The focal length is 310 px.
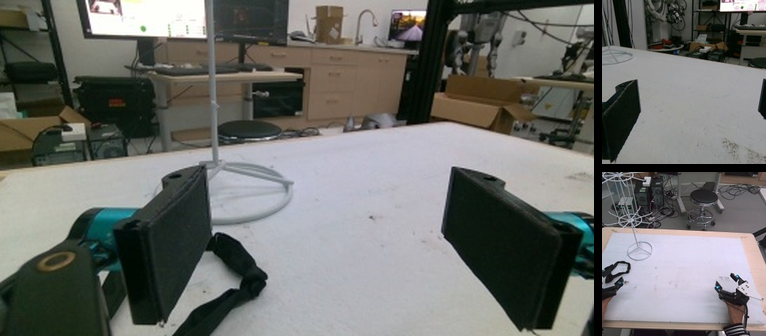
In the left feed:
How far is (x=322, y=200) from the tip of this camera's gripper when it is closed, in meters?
0.20

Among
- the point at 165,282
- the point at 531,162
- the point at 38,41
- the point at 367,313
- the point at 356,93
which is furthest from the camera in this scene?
the point at 356,93

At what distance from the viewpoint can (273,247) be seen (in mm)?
233

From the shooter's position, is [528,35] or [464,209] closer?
[464,209]

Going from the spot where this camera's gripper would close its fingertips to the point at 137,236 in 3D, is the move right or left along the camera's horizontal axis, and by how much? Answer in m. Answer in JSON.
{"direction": "left", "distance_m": 0.042}

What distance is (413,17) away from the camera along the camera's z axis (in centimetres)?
368.5

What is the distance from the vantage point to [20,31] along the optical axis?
7.724ft

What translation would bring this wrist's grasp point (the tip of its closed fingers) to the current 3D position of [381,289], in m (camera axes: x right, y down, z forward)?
(0.046, 0.072, 0.085)

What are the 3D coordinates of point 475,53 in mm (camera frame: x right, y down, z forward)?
(2067, -1326, 3498)

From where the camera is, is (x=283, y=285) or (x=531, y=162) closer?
(x=283, y=285)

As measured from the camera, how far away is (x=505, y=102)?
6.598 ft

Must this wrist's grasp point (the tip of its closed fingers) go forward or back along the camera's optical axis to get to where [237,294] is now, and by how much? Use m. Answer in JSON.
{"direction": "forward", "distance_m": 0.060}

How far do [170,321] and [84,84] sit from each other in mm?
2793

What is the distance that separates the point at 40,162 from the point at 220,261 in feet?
4.42

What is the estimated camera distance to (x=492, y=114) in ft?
6.21

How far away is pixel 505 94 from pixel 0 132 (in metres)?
3.25

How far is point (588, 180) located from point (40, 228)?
2.044 feet

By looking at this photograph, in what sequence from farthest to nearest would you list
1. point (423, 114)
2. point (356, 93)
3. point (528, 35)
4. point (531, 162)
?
point (528, 35), point (356, 93), point (423, 114), point (531, 162)

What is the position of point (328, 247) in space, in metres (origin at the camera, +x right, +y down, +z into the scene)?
(0.024, 0.062, 0.237)

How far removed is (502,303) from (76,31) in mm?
3247

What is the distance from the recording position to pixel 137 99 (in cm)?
254.3

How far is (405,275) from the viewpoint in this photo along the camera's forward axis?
0.695ft

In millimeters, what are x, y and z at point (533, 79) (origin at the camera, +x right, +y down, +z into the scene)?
(1453, -550, 1859)

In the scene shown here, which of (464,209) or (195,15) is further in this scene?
(195,15)

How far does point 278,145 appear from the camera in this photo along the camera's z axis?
0.48m

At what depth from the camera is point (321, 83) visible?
3.22m

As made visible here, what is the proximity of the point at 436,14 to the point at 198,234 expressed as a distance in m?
1.61
